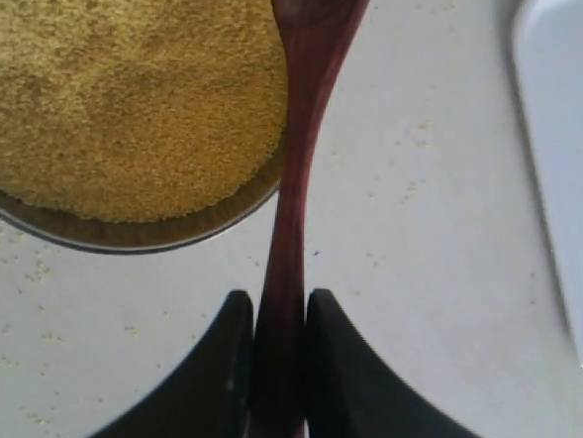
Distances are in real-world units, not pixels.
Question: how far pixel (x=351, y=305) from pixel (x=6, y=192)
No need to be exact.
Answer: 19 centimetres

Question: how far pixel (x=63, y=36) from pixel (x=294, y=367)
No need to be exact.
Answer: 14 centimetres

Question: how far pixel (x=474, y=173) from pixel (x=98, y=406)
No need to be exact.
Answer: 24 centimetres

Question: From where this photo was taken, how far away is pixel (x=294, y=367)? No need to be exact.
Answer: 10 centimetres

Question: What's the camera depth reading for pixel (x=63, y=36)? No need to be exact.
Answer: 17 centimetres

Question: Which one is more distant from the lens: pixel (x=474, y=173) or pixel (x=6, y=192)?
Answer: pixel (x=474, y=173)

Question: As seen in the photo, which lies farther from the camera: pixel (x=170, y=179) or pixel (x=98, y=406)?
Answer: pixel (x=98, y=406)

Question: Pixel (x=351, y=305): more than 60 centimetres from the lens or not?
Answer: no

